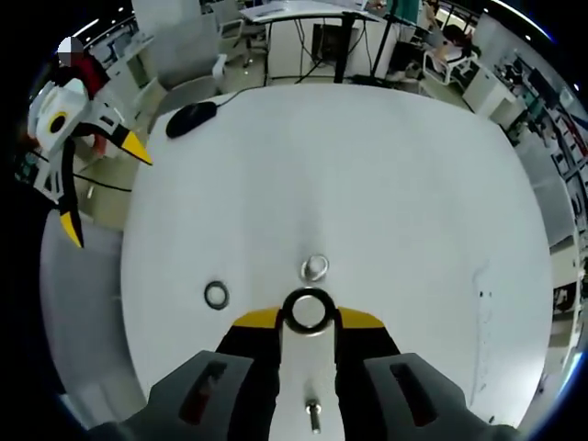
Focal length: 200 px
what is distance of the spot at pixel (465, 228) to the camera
9.5in
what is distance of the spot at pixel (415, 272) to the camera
8.6in
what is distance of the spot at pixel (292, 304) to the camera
5.0in
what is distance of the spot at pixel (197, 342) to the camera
7.3in
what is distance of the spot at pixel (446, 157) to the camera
11.4in
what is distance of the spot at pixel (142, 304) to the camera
7.6in
